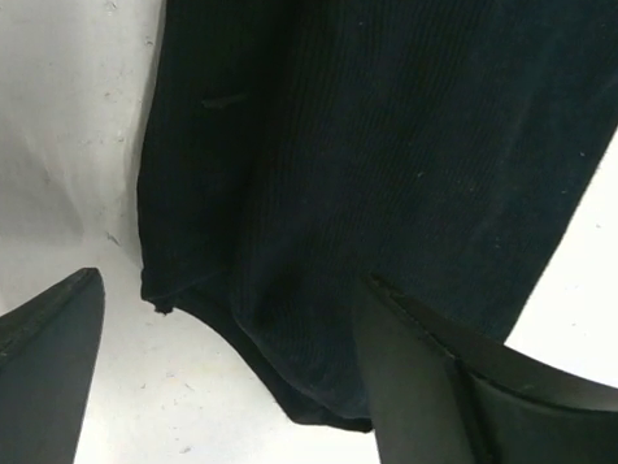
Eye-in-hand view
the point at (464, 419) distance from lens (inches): 3.2
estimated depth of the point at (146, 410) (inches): 8.2
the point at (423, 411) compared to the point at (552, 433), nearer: point at (552, 433)
